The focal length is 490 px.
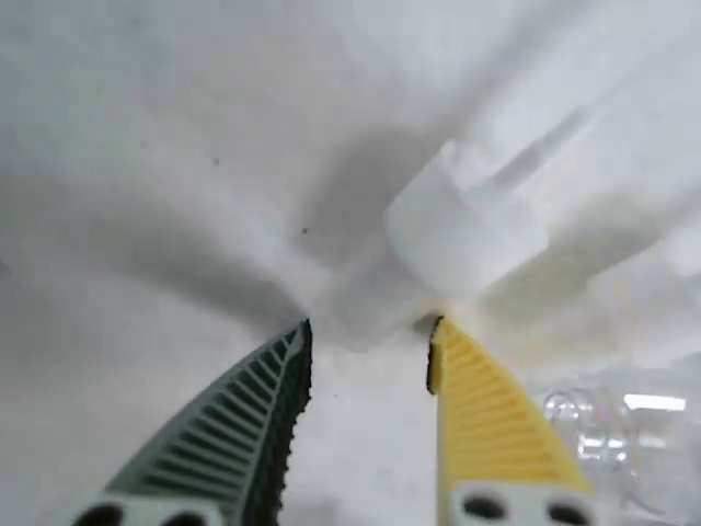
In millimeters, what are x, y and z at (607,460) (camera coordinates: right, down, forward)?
(88, 67, 170)

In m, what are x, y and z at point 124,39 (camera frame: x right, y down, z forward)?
(-0.032, -0.032, 0.070)

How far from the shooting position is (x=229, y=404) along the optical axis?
0.320ft

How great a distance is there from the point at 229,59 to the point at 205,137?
14 mm

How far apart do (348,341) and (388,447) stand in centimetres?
5.8

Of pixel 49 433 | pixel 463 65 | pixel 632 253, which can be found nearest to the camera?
pixel 463 65

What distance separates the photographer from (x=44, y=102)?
7.5 centimetres

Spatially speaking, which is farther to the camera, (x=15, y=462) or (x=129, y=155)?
(x=15, y=462)

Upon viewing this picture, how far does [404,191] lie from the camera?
91 mm

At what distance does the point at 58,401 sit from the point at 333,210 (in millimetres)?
94

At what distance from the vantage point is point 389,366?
0.13 metres

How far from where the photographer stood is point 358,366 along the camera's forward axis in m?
0.13

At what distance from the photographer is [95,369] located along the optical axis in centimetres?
12.1

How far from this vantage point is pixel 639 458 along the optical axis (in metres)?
0.17

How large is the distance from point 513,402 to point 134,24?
9.2 centimetres

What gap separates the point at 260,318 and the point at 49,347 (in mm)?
50

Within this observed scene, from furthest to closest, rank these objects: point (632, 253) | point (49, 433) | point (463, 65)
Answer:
1. point (49, 433)
2. point (632, 253)
3. point (463, 65)

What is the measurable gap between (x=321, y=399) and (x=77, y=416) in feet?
0.22

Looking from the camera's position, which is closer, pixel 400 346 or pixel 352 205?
pixel 352 205

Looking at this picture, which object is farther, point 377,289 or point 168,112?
point 377,289

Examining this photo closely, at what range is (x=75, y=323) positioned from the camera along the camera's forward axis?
10.9cm

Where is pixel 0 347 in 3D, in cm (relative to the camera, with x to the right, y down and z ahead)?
(-8.0, 1.9, 11.4)

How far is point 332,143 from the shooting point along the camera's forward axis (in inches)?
3.26
